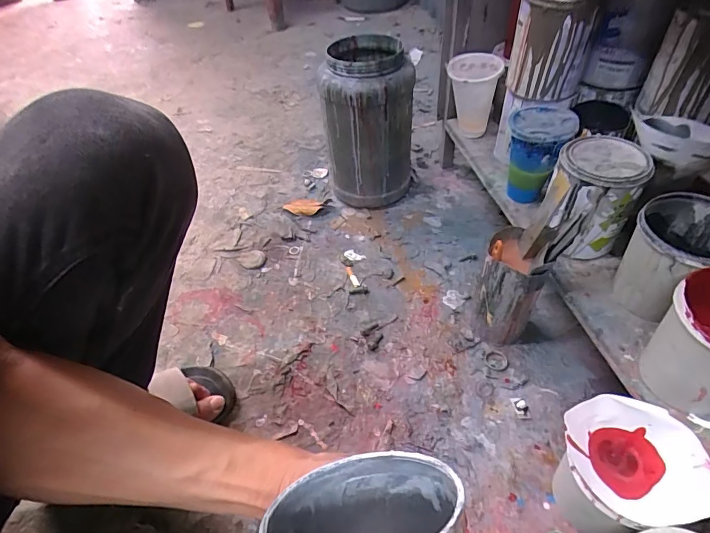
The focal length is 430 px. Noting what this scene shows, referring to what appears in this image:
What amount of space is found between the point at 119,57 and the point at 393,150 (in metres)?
1.29

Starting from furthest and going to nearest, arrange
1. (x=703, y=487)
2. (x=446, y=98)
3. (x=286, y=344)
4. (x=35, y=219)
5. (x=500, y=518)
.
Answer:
(x=446, y=98) > (x=286, y=344) > (x=500, y=518) > (x=703, y=487) > (x=35, y=219)

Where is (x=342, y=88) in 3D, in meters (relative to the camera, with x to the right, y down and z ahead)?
(-0.022, -0.307, 0.732)

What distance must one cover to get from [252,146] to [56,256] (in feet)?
2.74

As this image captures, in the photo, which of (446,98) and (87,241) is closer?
(87,241)

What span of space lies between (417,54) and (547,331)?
1058 mm

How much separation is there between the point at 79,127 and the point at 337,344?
473 mm

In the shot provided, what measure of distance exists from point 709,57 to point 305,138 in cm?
79.7

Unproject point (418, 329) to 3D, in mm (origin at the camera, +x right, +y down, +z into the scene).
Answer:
(101, 100, 682)

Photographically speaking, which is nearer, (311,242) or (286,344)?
(286,344)

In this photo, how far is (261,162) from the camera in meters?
1.02

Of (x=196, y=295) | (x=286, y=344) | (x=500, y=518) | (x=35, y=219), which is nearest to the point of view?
(x=35, y=219)

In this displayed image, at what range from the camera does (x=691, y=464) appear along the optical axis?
0.41 m

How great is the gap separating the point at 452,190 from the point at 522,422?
0.51 meters

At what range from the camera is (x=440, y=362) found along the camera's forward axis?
0.64 metres

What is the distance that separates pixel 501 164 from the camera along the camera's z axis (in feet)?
2.47

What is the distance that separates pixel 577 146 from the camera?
54.9 cm

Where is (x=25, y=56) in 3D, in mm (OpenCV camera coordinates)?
(-1241, -793, 1602)

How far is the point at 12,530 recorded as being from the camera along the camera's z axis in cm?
51.9

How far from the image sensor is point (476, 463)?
21.21 inches

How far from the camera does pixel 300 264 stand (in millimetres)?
788

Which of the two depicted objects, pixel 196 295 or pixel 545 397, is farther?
pixel 196 295

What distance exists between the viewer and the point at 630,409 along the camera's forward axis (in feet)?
1.44
